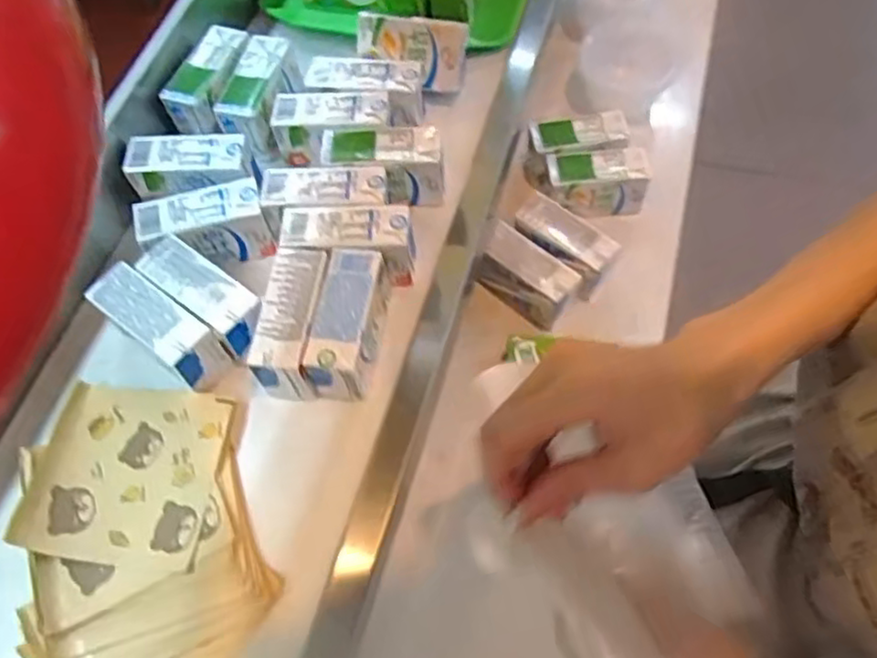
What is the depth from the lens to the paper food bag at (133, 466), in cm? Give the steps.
Edge pixels: (145, 389), (94, 564)
True size across the view ≈ 14.1 cm
Size in pixels = √((145 - 94)² + (564 - 389)²) = 182 px
Focal length ≈ 690 px
Depth = focal length × true size / size in pixels = 690 × 14.1 / 182 = 53.5 cm
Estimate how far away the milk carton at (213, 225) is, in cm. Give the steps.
Edge pixels: (138, 244), (264, 216)
True size across the view ≈ 11.6 cm
Size in pixels = √((264 - 138)² + (244 - 216)²) = 129 px
Depth = focal length × true size / size in pixels = 690 × 11.6 / 129 = 62.0 cm
